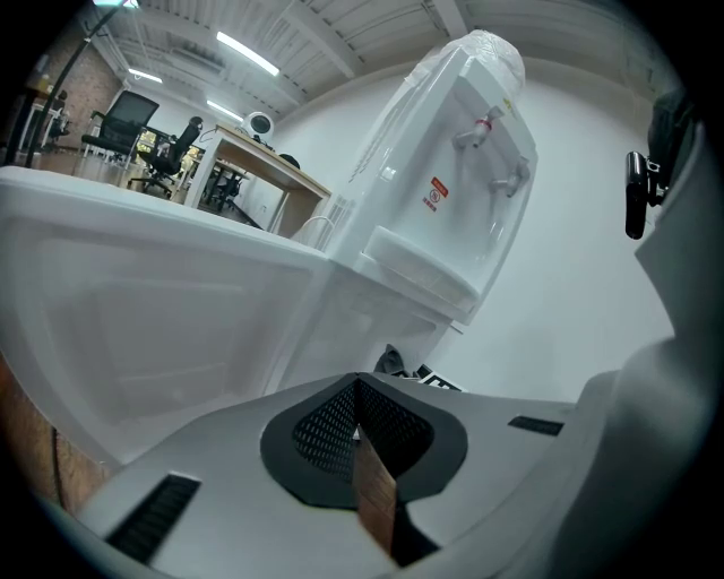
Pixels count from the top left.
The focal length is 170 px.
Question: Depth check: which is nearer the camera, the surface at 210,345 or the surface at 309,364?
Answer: the surface at 210,345

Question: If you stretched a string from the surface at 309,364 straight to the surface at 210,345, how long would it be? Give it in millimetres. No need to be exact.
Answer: approximately 154mm

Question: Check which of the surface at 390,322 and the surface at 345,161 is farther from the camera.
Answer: the surface at 345,161

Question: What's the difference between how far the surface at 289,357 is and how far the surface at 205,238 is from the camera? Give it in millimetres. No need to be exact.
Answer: approximately 145mm

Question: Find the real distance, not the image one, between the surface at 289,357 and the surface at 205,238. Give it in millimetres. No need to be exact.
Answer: approximately 197mm

